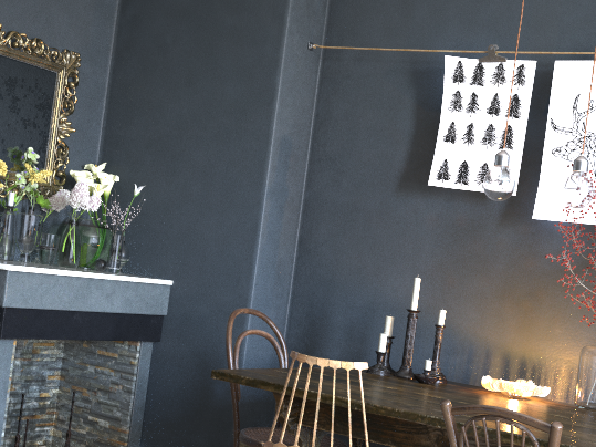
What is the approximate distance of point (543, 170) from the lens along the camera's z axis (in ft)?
13.0

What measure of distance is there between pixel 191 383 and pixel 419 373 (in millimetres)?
1085

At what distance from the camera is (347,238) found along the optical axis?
4.55 meters

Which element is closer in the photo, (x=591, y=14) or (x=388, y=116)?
(x=591, y=14)

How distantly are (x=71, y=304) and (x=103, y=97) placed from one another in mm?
1335

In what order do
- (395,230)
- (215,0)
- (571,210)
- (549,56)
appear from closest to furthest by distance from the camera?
(571,210), (549,56), (395,230), (215,0)

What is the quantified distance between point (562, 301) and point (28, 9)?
278cm

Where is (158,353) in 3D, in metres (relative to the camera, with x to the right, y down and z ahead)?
(-0.68, 0.63, 4.72)

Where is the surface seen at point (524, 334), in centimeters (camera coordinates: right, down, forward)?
(93, 46, 402)

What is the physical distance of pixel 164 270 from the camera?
476 centimetres

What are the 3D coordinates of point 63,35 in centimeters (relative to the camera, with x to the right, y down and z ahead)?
(-115, -92, 485)

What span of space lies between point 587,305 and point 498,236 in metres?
0.62

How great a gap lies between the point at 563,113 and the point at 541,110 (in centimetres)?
17

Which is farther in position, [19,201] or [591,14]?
[19,201]

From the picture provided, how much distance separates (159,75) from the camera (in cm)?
492

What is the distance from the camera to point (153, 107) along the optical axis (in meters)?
4.92

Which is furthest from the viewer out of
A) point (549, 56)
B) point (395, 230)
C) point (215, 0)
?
point (215, 0)

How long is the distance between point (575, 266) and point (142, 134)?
2.34 metres

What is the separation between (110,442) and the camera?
4.69m

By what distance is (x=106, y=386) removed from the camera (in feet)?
15.6

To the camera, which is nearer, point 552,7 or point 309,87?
point 552,7

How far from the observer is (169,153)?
4.83 metres

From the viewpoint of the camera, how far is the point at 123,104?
16.5 feet
